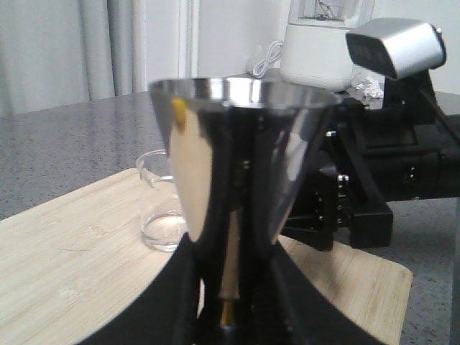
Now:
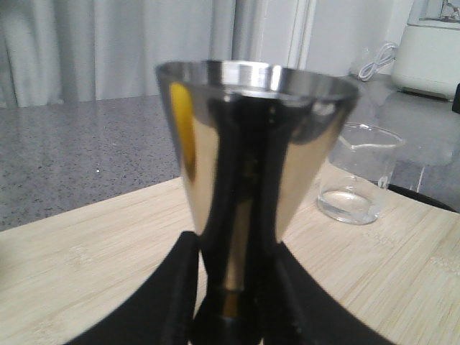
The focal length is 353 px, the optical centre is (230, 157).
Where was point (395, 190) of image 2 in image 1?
hidden
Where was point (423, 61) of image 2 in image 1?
[304, 58]
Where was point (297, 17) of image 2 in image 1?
[181, 19]
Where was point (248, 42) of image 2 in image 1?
[129, 46]
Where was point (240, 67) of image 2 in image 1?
moved
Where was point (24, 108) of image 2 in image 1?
out of view
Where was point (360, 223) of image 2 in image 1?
hidden
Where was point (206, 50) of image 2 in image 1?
[79, 58]
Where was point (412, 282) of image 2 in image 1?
hidden
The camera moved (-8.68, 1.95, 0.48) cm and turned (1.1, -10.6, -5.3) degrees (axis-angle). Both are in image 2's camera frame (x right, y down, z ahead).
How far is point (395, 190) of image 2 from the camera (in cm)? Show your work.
In image 1: hidden, so can't triangulate
Estimated depth ≈ 32.5 cm
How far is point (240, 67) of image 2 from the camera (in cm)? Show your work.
In image 1: it moved, so can't triangulate
Estimated depth ≈ 10.7 cm
